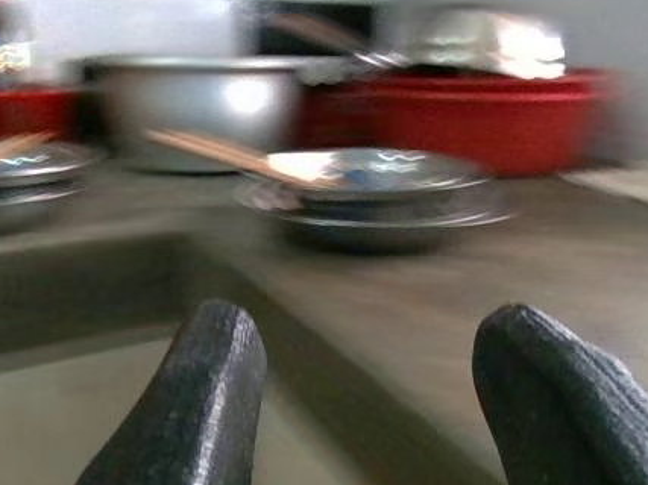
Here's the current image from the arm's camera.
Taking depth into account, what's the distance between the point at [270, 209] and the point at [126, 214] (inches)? They're about 6.1 inches apart.
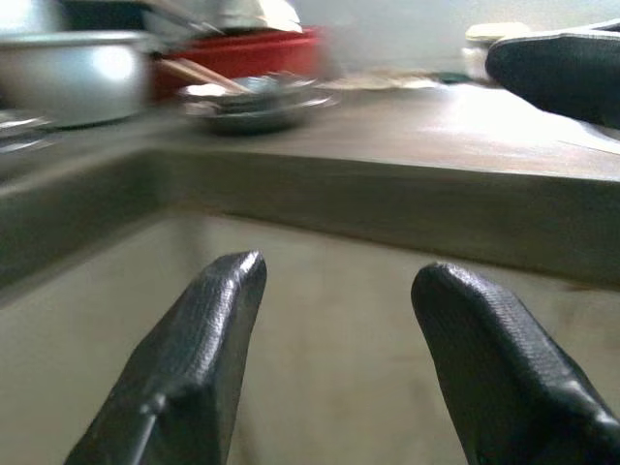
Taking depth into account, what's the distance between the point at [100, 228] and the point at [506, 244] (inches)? They're about 15.2 inches apart.
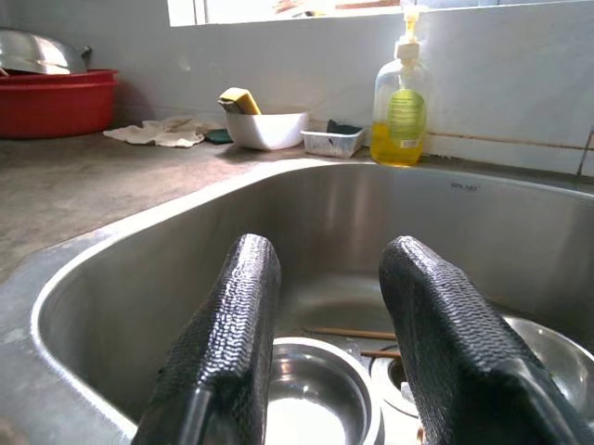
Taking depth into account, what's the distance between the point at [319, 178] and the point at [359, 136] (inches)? They're about 3.5 inches apart.
